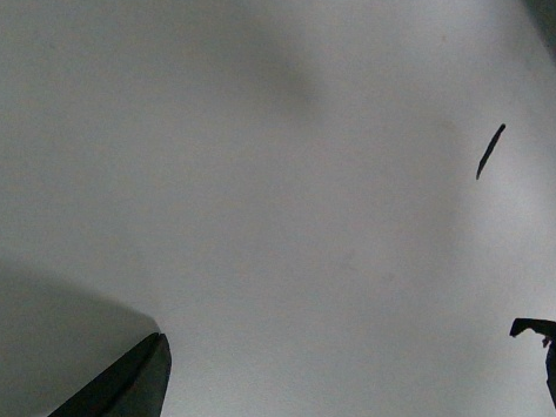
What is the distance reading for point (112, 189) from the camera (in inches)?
3.63

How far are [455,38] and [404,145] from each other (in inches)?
1.49

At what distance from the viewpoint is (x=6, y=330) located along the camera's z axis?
85mm

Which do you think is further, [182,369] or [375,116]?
[375,116]

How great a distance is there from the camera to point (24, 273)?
8.6 cm

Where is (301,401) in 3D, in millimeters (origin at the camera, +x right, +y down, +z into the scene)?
(6, 53, 125)

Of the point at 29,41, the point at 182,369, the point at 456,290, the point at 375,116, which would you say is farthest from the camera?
the point at 456,290

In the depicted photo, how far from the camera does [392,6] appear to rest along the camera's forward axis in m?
0.126

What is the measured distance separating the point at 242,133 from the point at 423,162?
0.063m

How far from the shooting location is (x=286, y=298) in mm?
118

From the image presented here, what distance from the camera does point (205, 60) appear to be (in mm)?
99

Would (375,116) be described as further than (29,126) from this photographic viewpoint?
Yes

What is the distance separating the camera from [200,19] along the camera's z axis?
0.320 ft

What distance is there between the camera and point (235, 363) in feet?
0.365

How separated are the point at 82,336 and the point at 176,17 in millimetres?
65

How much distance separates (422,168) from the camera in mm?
141

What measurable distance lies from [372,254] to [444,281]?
0.039m

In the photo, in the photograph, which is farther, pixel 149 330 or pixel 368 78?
pixel 368 78

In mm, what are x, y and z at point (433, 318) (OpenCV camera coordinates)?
(53, 38, 154)

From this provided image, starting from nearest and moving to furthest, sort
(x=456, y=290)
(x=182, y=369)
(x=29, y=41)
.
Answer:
1. (x=29, y=41)
2. (x=182, y=369)
3. (x=456, y=290)

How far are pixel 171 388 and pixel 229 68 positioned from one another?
0.070m

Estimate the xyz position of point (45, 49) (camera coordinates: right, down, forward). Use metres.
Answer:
(-0.040, -0.027, 0.084)

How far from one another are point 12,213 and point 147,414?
4.3cm
